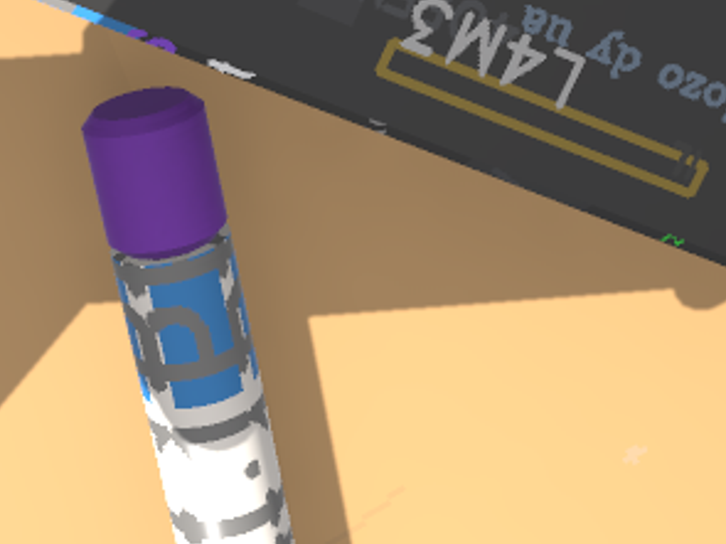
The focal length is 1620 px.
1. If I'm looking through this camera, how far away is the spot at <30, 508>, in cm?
13.5
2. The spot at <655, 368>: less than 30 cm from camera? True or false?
true
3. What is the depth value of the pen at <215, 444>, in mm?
126
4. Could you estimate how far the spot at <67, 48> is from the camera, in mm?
122
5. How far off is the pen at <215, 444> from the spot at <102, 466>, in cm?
1.4
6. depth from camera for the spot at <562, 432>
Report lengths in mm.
142
